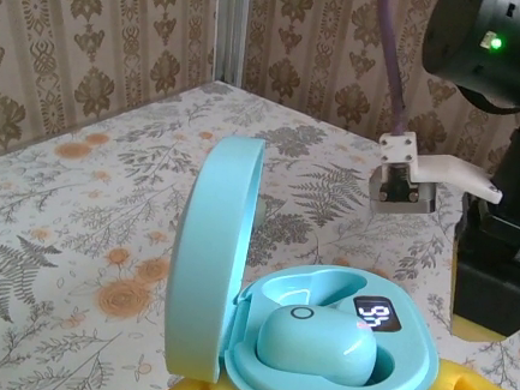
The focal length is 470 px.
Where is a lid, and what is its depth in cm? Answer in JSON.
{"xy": [210, 253], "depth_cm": 6.4}
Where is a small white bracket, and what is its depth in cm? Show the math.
Pixel: (447, 169)
Edges: (379, 144), (501, 192)
Apparent size = sqrt((501 - 379)**2 + (192 - 144)**2) = 131 px
True size ~ 7.5 cm
Depth = focal length * true size / apparent size = 470 * 7.5 / 131 = 26.9 cm
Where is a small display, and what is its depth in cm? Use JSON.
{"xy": [375, 310], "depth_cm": 9.8}
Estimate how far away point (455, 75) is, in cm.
22.5
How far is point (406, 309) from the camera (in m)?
0.099
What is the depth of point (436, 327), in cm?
44.8
